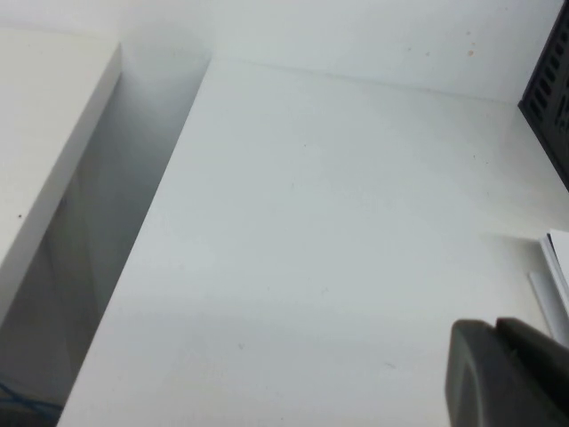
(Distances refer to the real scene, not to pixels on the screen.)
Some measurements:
Q1. Distance between the spot at (x=276, y=61) and the spot at (x=295, y=139) please
No need to be exact.
A1. Estimated: 15 cm.

Q2. Looking at this photo, what's the depth of the spot at (x=87, y=275)? No need to be exact.
A2. It's 72 cm away.

Q3. Which object has the greater depth, the spot at (x=507, y=331) or the spot at (x=76, y=90)?
A3. Probably the spot at (x=76, y=90).

Q4. what is distance between the spot at (x=546, y=79) and the spot at (x=286, y=413)
No need to be exact.
A4. That's roughly 45 cm.

